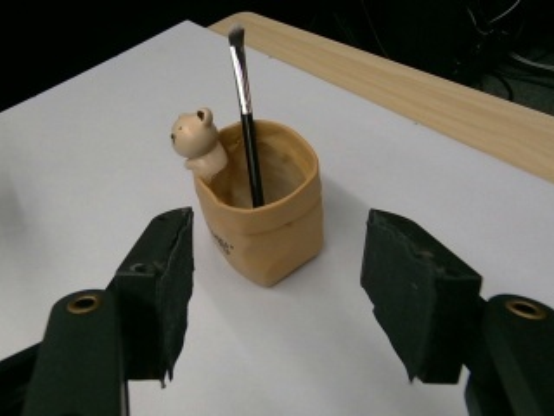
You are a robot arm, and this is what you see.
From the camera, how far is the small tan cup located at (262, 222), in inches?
approximately 8 in

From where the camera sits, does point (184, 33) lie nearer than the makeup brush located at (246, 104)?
no

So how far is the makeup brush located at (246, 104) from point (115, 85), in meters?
approximately 0.32 m

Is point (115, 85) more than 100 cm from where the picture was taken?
no

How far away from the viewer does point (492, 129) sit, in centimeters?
approximately 35 cm

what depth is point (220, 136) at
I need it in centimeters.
approximately 23 cm

